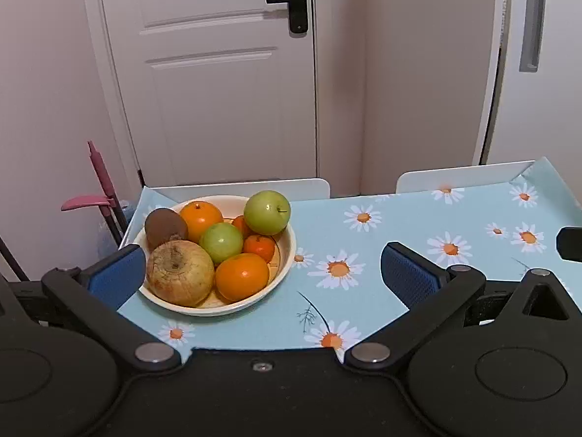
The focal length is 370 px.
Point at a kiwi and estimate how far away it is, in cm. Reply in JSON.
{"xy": [165, 225], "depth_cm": 41.0}
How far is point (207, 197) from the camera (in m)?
0.507
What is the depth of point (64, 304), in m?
0.074
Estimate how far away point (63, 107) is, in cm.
103.8
